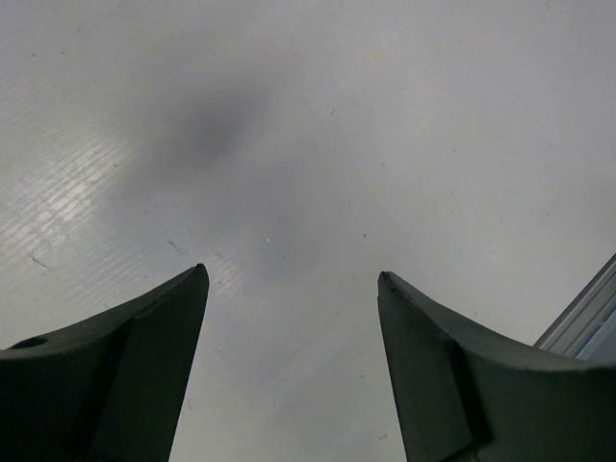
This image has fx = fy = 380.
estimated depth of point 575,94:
412 mm
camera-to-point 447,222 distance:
376 mm
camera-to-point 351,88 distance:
307 mm
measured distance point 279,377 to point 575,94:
434 mm
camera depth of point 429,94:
337 mm
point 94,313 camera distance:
265 mm
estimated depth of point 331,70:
298 mm
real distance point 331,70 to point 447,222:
186 mm
